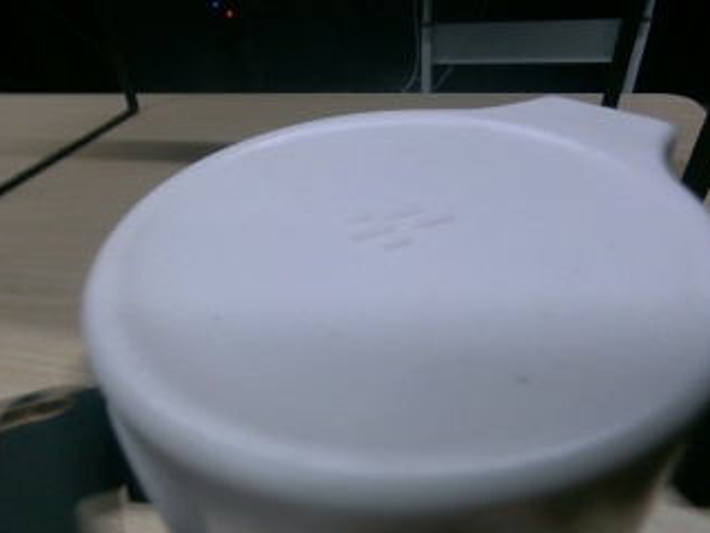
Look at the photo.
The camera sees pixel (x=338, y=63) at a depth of 227.1 cm.
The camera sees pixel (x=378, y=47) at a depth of 218.5 cm.
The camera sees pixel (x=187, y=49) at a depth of 179.5 cm.
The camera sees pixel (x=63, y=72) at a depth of 151.5 cm.
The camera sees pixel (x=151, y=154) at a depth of 33.3 cm.
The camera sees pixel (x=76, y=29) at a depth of 147.9 cm.
